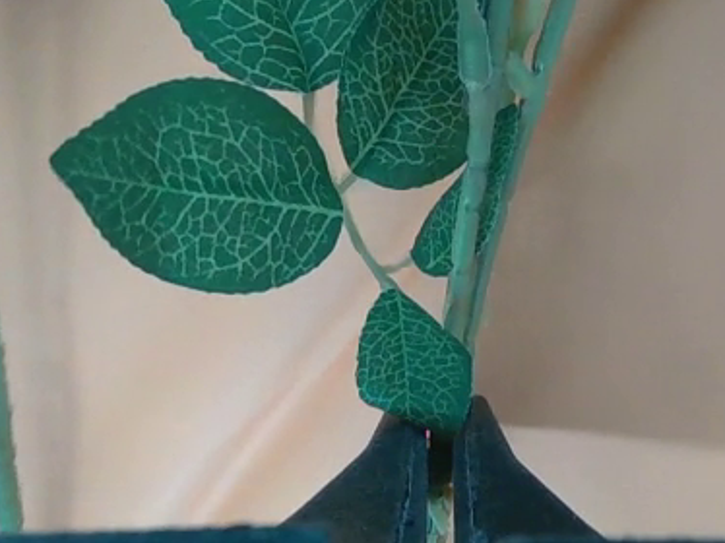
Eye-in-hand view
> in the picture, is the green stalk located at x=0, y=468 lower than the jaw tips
yes
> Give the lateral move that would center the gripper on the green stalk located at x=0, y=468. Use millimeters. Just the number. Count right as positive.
-120
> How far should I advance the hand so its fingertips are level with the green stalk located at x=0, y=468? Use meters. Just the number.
0.016
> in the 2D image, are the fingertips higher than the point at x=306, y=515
yes
